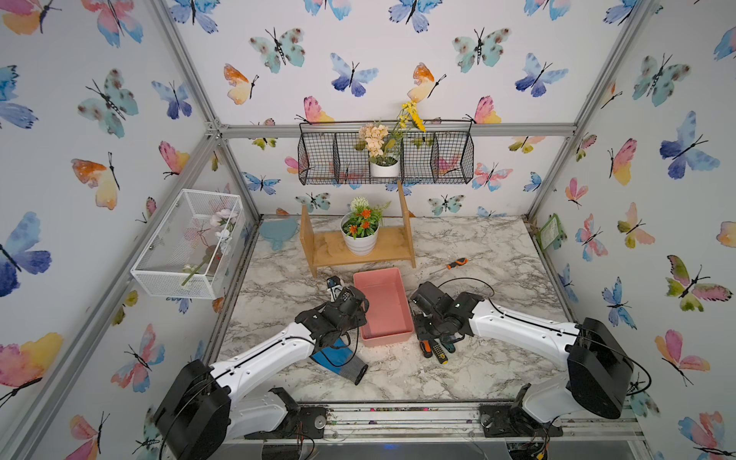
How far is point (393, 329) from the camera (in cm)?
92.0
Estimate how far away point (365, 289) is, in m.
1.005
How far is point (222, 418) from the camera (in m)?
0.416
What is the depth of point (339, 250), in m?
1.032
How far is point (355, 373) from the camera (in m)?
0.817
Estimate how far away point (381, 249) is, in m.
1.028
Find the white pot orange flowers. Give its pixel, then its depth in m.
(360, 226), 0.901 m
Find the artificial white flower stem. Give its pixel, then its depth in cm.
(221, 220), 78.2 cm
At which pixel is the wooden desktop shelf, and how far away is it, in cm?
(324, 248), 103.5 cm
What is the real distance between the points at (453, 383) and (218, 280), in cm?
68.9
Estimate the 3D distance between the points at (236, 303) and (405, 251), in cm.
60.5
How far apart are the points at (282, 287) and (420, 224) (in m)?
0.596
